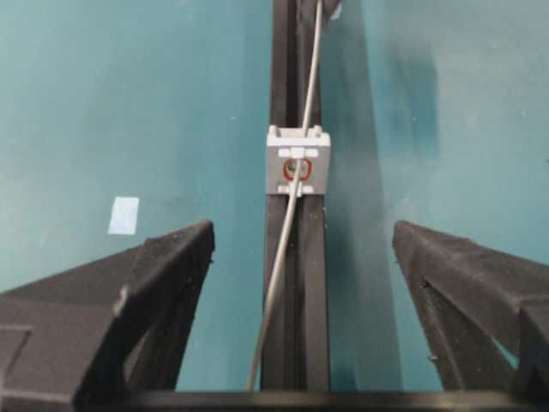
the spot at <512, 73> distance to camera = 26.8 cm
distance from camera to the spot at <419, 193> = 23.2 cm
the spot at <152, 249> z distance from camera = 11.4 cm
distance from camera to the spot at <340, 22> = 28.9 cm
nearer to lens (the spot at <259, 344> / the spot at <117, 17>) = the spot at <259, 344>
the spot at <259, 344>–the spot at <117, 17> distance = 20.7 cm
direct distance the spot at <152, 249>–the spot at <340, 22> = 21.3 cm
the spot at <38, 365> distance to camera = 7.0 cm
